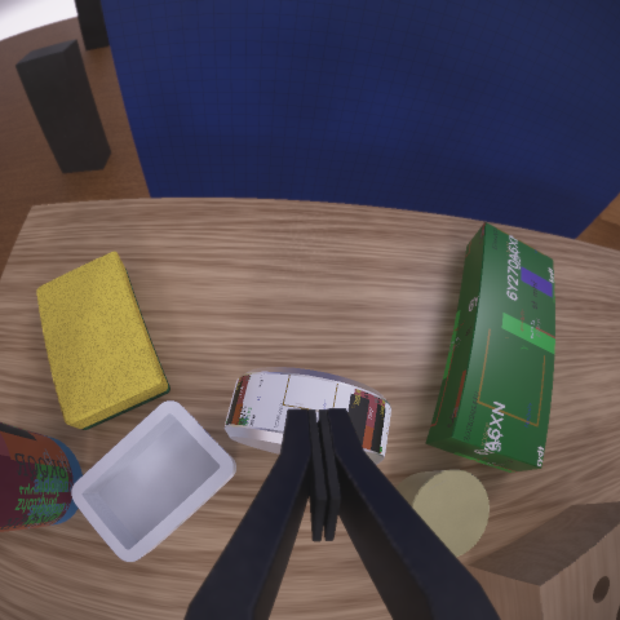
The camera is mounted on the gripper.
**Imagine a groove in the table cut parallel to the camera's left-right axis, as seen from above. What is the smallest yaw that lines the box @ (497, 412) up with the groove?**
68 degrees

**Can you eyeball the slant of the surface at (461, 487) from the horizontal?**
0 degrees

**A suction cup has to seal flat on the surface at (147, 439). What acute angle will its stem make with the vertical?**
86 degrees

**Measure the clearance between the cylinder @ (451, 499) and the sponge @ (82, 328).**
16.2 centimetres

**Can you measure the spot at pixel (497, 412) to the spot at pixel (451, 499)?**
6.5 centimetres

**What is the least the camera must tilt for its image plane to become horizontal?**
27 degrees

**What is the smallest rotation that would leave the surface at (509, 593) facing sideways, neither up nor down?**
0 degrees

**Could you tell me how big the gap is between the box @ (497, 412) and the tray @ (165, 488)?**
12.8 centimetres

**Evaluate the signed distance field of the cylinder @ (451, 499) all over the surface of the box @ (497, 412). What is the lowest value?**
1.7 centimetres

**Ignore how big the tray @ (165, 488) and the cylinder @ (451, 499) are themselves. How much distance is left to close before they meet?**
10.1 centimetres

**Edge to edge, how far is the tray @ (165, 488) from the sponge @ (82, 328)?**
1.2 centimetres

